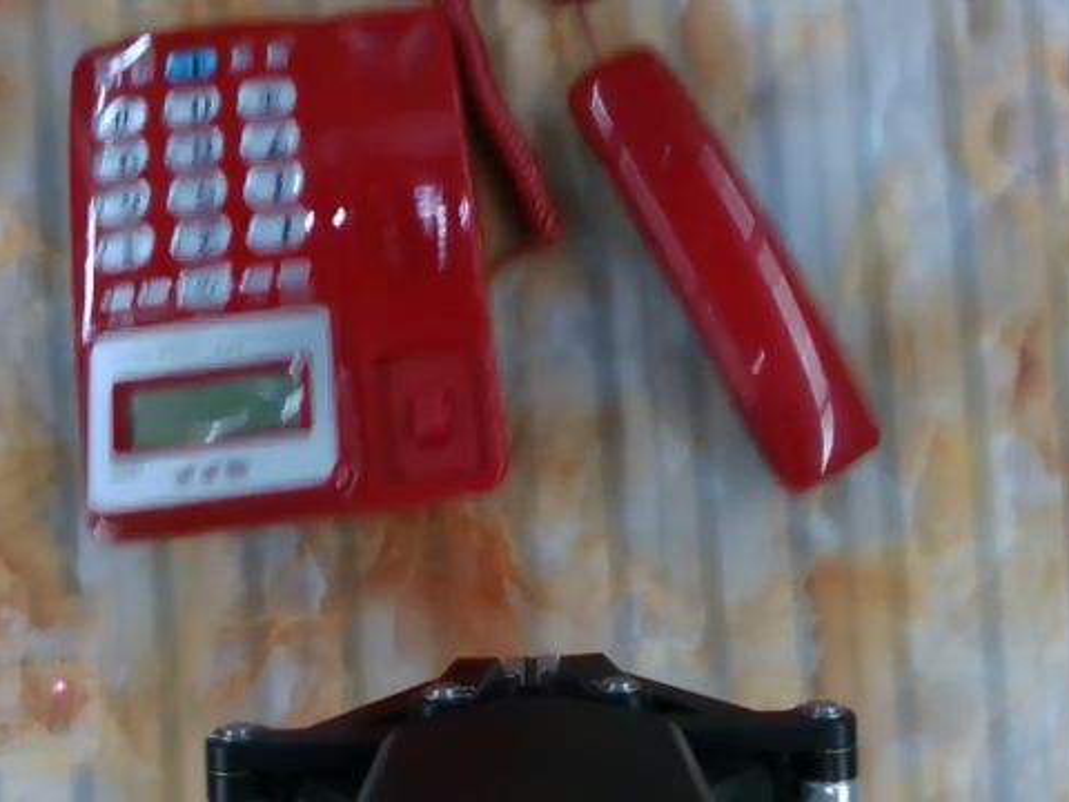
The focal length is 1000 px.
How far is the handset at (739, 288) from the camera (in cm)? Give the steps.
Real span ≈ 19.4 cm
Edges: (611, 60), (841, 470)
Span in pixels = √((841 − 611)² + (470 − 60)²) = 470 px
Depth = focal length × real span / span in pixels = 1000 × 19.4 / 470 = 41.3 cm
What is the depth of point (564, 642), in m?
0.44
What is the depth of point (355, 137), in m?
0.41
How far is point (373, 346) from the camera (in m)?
0.39
